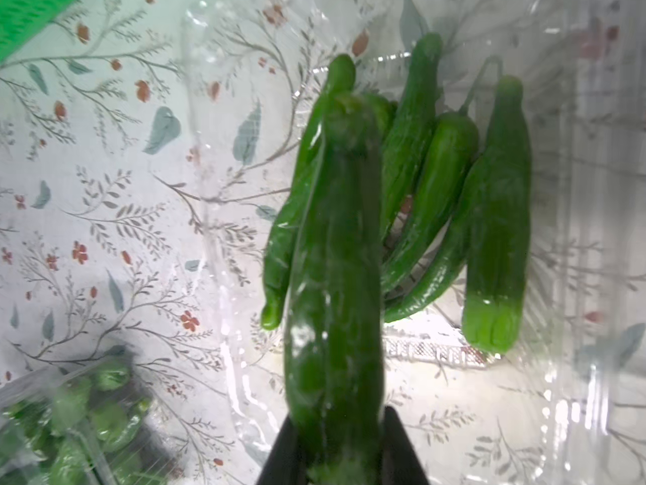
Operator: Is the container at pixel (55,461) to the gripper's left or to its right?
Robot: I'm going with left.
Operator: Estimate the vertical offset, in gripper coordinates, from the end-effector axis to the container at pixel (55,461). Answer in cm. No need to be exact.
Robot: The gripper should go 14 centimeters down.
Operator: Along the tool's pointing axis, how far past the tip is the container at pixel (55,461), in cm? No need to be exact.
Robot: I'd say 7 centimeters.
